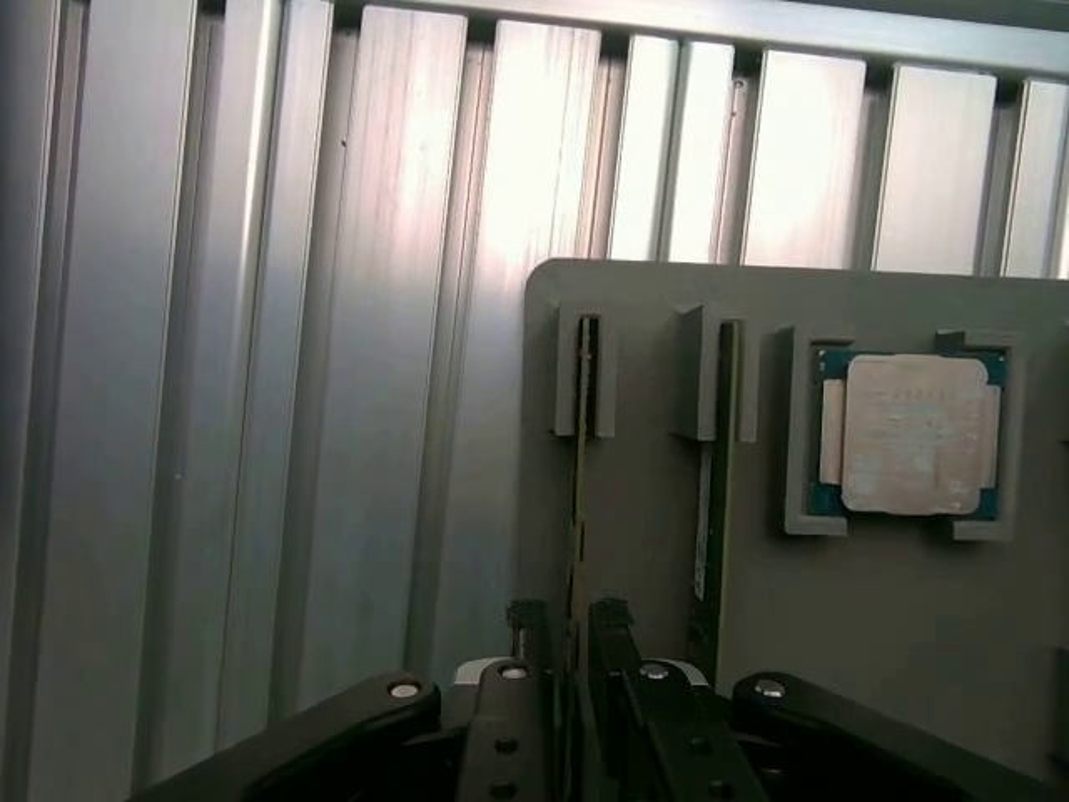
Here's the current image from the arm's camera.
width (the square silver processor) (millimeters): 43
